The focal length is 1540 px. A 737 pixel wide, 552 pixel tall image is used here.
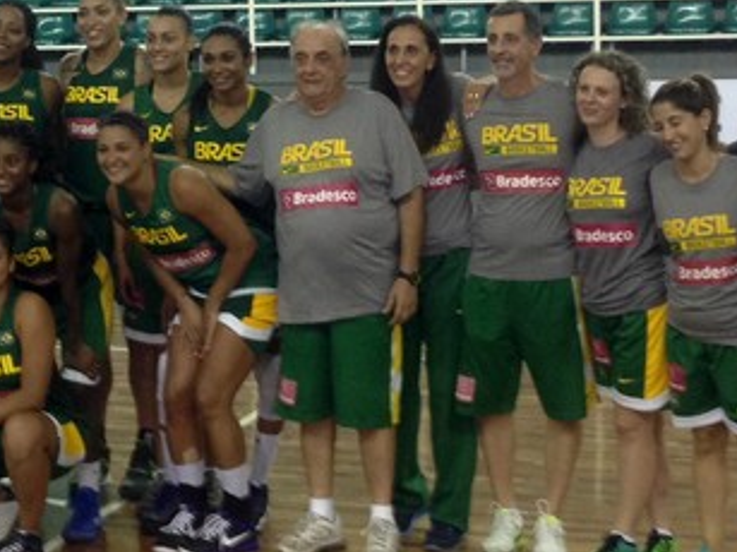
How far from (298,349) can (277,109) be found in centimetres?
71

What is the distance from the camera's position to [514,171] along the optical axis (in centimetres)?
439

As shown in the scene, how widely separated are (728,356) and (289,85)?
327 inches

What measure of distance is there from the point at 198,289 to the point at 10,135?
0.71 metres

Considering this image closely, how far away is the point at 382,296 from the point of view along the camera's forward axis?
4.42 m

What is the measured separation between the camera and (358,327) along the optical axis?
14.5ft

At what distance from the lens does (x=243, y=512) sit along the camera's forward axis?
4.71 metres

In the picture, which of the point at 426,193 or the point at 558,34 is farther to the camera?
the point at 558,34

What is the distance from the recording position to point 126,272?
4.92 meters

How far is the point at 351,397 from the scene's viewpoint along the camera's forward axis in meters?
4.43

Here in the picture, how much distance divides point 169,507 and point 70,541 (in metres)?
0.33

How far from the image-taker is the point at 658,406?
4.24 metres

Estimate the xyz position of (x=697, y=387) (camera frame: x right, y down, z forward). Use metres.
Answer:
(0.89, 0.30, 4.13)

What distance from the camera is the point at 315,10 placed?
1277cm

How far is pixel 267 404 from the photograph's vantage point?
4.87m

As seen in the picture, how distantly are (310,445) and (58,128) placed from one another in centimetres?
145

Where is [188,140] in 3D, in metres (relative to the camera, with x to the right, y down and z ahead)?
(-0.56, -0.43, 4.85)

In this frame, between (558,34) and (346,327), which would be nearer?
(346,327)

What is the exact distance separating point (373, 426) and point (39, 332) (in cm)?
100

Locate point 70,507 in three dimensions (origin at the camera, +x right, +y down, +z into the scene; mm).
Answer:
(-949, 740, 4958)
